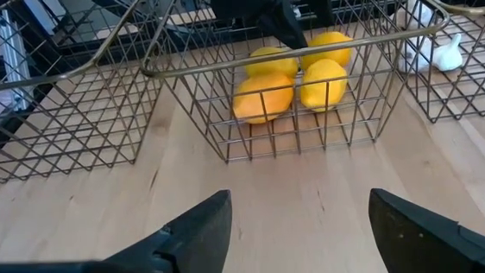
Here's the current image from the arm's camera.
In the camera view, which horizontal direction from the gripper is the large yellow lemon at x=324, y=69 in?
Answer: right
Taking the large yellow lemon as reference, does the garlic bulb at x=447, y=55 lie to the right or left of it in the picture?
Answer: right
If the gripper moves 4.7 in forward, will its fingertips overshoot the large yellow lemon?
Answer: no
